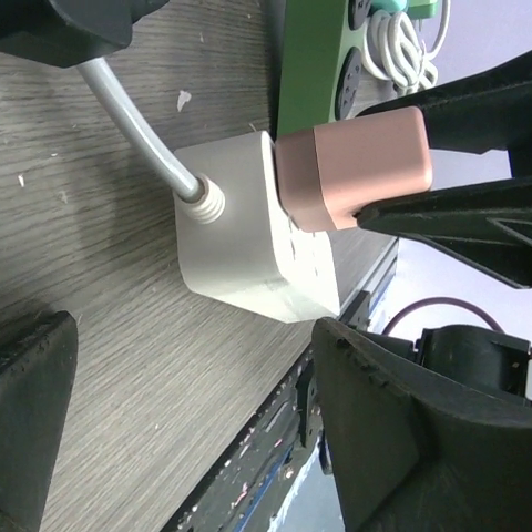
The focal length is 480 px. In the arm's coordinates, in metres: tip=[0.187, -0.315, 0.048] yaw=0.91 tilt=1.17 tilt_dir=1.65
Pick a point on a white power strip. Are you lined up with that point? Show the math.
White power strip: pixel (257, 265)
Going straight down, the gripper lands at: (105, 310)
Error right in the image ~ 0.011 m
Error up in the image ~ 0.019 m
Image right, in the arm's axes = (cos(yaw), sin(yaw)) = (cos(0.91), sin(0.91)) = (0.614, 0.790)
Image up, in the arm's axes = (-sin(yaw), cos(yaw)) = (-0.790, 0.614)
Move = error right * image right + error up * image up = 0.011 * (0.614, 0.790) + 0.019 * (-0.790, 0.614) = (-0.008, 0.020) m
New position = tip + move = (0.187, -0.315) + (-0.008, 0.020) = (0.179, -0.295) m
Length of the move = sqrt((-0.008)**2 + 0.020**2) = 0.022 m
Lined up (within 0.02 m)? 0.022 >= 0.02, so no
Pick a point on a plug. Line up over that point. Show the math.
Plug: pixel (52, 32)
Going straight down, the gripper lands at: (105, 310)
Error right in the image ~ -0.057 m
Error up in the image ~ 0.071 m
Image right, in the arm's axes = (cos(yaw), sin(yaw)) = (cos(0.91), sin(0.91)) = (0.614, 0.790)
Image up, in the arm's axes = (-sin(yaw), cos(yaw)) = (-0.790, 0.614)
Move = error right * image right + error up * image up = -0.057 * (0.614, 0.790) + 0.071 * (-0.790, 0.614) = (-0.091, -0.001) m
New position = tip + move = (0.187, -0.315) + (-0.091, -0.001) = (0.096, -0.316) m
Length of the move = sqrt((-0.091)**2 + (-0.001)**2) = 0.091 m
Lined up before moving (within 0.02 m)? 0.091 >= 0.02, so no
